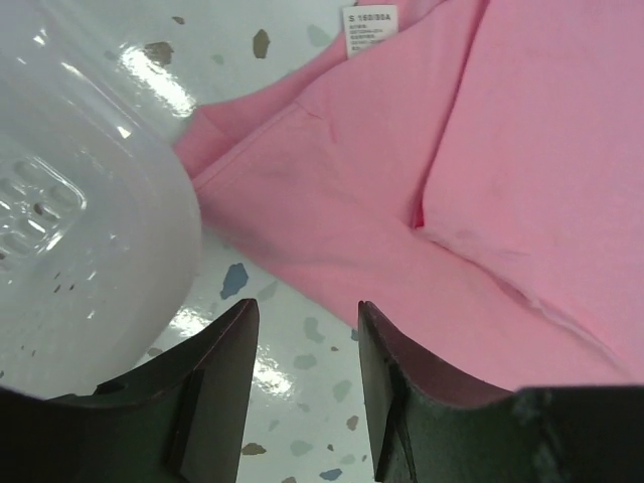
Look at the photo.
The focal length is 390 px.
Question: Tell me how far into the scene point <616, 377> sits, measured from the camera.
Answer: 13.8 inches

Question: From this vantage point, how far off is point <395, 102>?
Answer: 8.9 inches

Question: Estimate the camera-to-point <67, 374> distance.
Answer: 7.7 inches

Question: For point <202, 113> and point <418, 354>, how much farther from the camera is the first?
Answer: 4.0 inches

